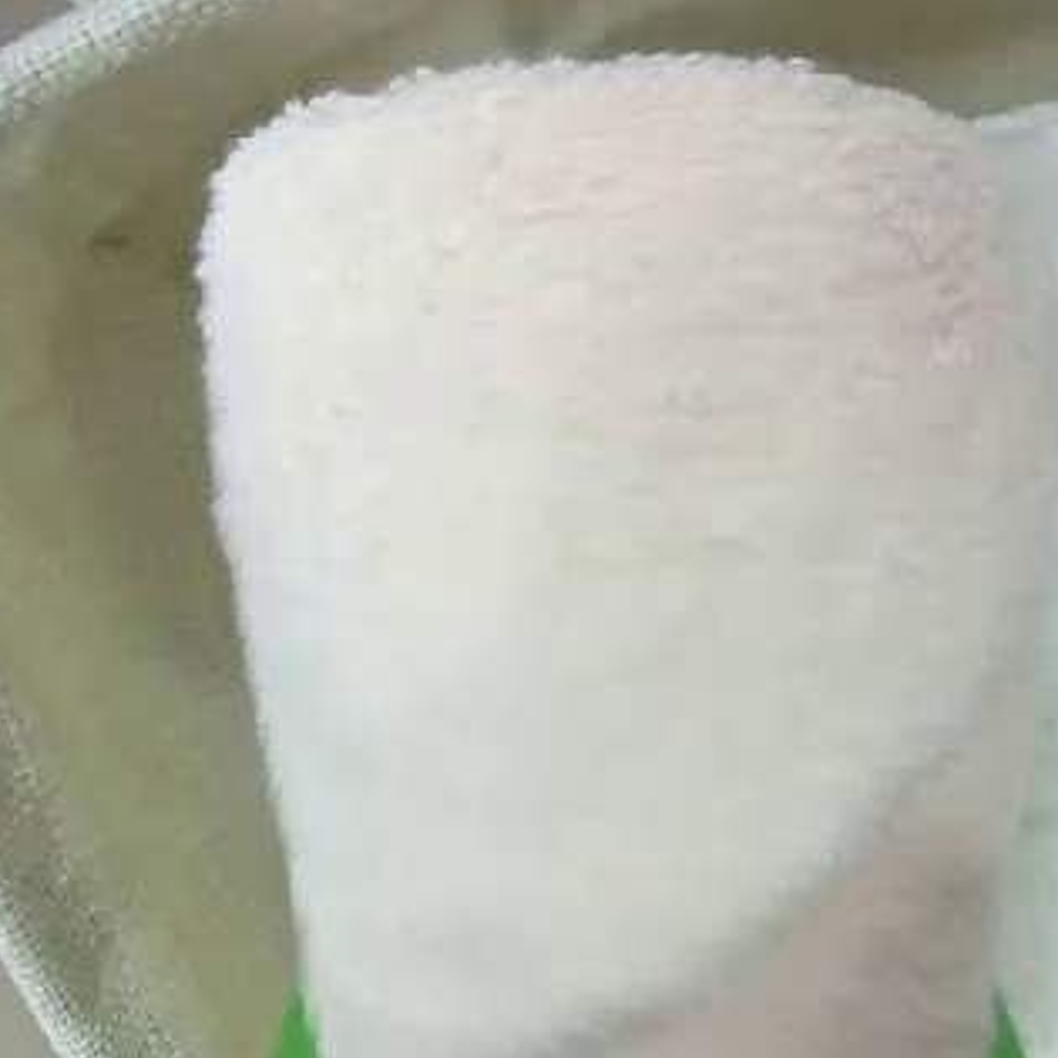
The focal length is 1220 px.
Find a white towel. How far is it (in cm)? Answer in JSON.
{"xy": [639, 381], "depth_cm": 7.5}
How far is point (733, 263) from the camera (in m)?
0.074
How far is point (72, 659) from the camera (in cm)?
14.2
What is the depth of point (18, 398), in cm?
13.5
